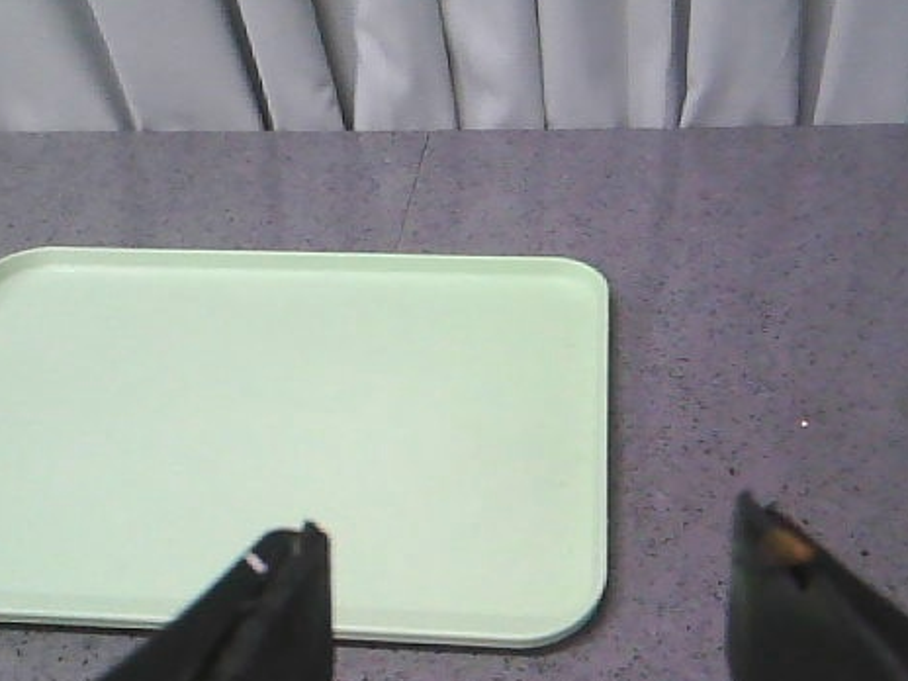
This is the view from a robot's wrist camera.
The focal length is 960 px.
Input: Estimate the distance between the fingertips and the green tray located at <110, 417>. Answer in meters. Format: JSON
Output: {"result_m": 0.418}
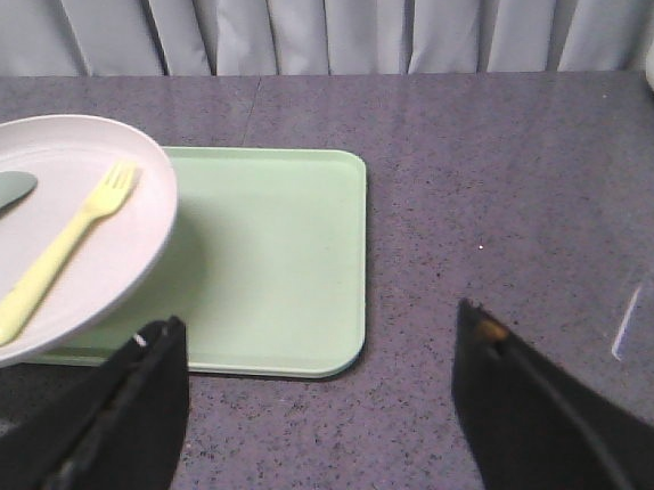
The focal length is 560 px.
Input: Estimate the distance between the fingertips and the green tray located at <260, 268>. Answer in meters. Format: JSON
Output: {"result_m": 0.338}
